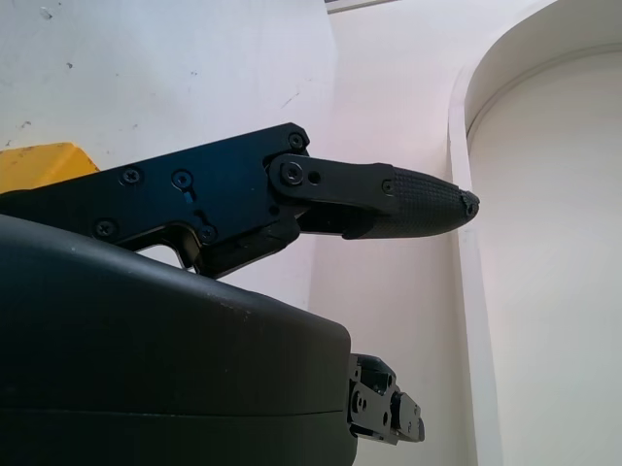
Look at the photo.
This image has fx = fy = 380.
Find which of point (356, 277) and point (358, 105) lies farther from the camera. It's point (358, 105).
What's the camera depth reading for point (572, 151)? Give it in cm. Somewhere near 64.6 centimetres.
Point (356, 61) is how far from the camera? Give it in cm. It's roughly 92.6 centimetres from the lens.
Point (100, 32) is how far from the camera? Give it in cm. Its depth is about 23.9 centimetres.
